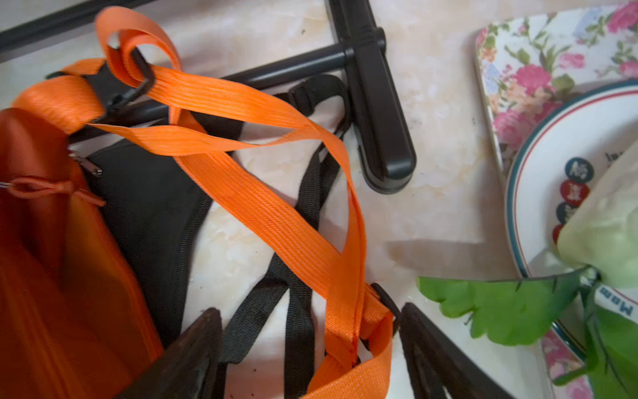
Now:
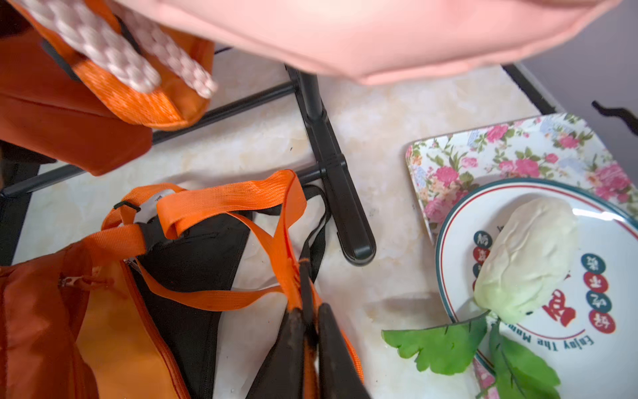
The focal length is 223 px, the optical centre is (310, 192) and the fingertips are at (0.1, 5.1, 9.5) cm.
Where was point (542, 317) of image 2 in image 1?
out of view
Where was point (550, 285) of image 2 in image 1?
out of view
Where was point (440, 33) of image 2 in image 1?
out of view
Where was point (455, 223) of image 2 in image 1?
[543, 142]
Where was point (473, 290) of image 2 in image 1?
[554, 238]
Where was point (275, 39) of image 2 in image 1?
out of view
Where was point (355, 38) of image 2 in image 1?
out of view
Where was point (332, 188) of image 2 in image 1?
[361, 76]
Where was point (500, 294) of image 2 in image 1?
[621, 243]
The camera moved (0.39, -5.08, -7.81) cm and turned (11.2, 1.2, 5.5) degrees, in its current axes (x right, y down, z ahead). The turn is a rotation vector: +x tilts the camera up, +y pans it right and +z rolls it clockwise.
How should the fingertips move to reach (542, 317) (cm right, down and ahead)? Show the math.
In image 1: out of view, so can't triangulate
Depth by eye ≈ 21.7 cm
Right of the camera ≈ 22.5 cm
Down from the camera ≈ 11.4 cm
From the fingertips = (right, down, depth) - fingertips = (22.5, 11.4, 21.7) - (0.1, 5.1, 9.5) = (22.4, 6.3, 12.2) cm
Between the fingers? no
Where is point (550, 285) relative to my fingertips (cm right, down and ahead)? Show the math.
In image 1: out of view, so can't triangulate
Depth by eye ≈ 19.5 cm
Right of the camera ≈ 20.9 cm
Down from the camera ≈ 7.7 cm
From the fingertips = (right, down, depth) - fingertips = (20.9, 7.7, 19.5) - (0.1, 5.1, 9.5) = (20.8, 2.6, 10.0) cm
Between the fingers? no
